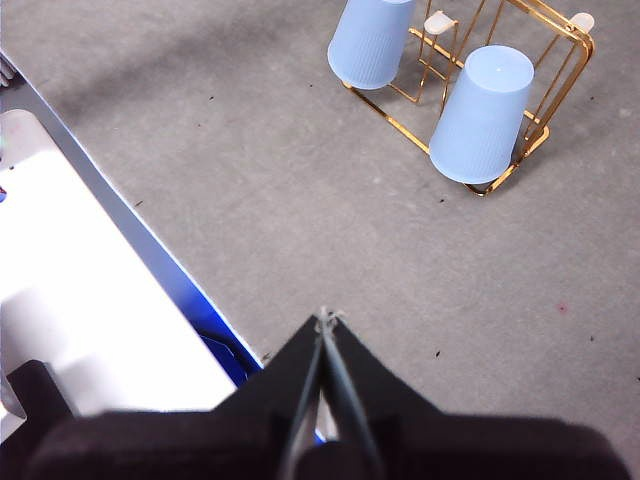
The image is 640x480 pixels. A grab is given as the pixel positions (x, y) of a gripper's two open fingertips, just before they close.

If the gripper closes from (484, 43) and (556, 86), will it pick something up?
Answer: No

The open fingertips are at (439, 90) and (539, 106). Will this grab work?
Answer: Yes

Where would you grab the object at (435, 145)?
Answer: [[441, 86], [532, 123]]

